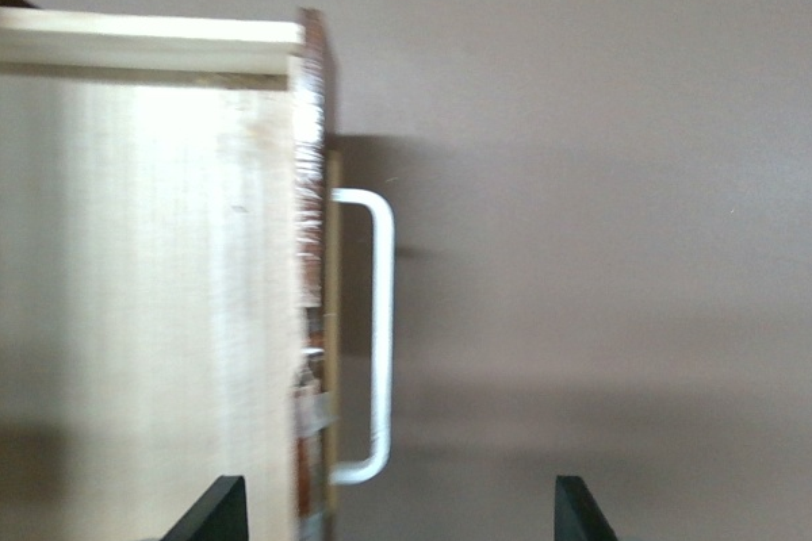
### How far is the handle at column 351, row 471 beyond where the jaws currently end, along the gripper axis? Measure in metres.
0.150 m.

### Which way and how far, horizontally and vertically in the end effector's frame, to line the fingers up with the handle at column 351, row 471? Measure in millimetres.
Left: 41 mm, then down: 61 mm.

